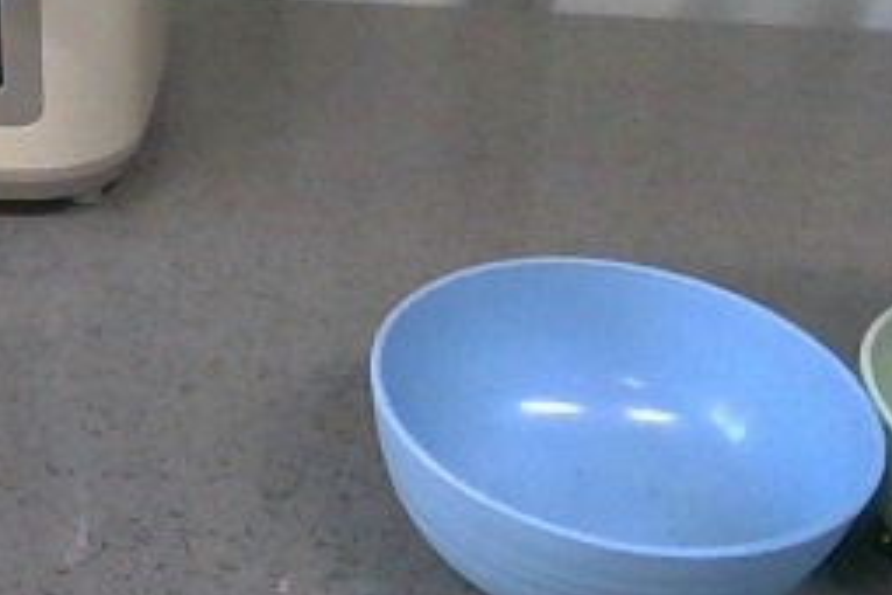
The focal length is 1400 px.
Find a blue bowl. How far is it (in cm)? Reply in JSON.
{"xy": [627, 449], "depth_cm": 41.1}
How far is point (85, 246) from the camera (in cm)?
53.3
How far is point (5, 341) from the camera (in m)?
0.48
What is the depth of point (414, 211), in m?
0.57
